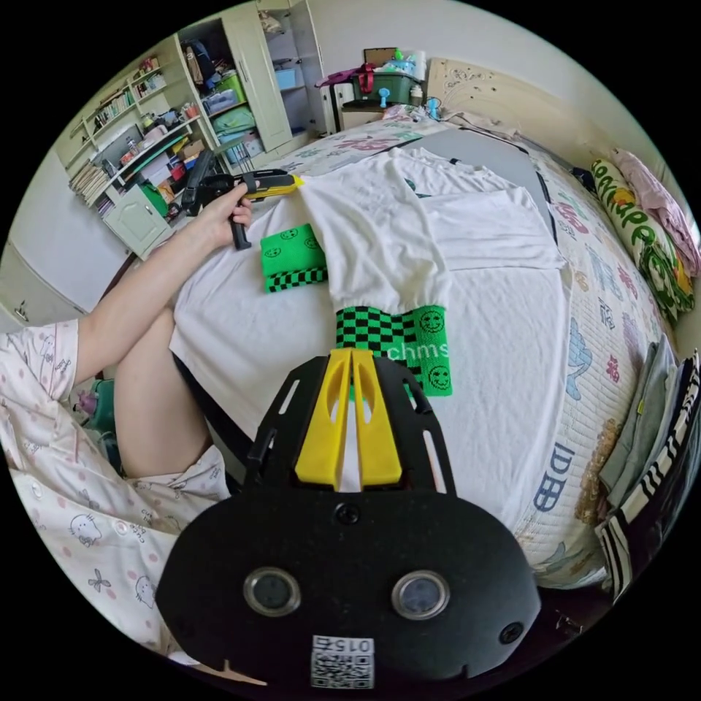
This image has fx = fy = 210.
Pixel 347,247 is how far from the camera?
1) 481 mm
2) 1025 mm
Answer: 1) 481 mm
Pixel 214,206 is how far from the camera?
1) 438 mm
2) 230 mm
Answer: 1) 438 mm
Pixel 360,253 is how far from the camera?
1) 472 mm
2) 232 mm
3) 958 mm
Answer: 1) 472 mm
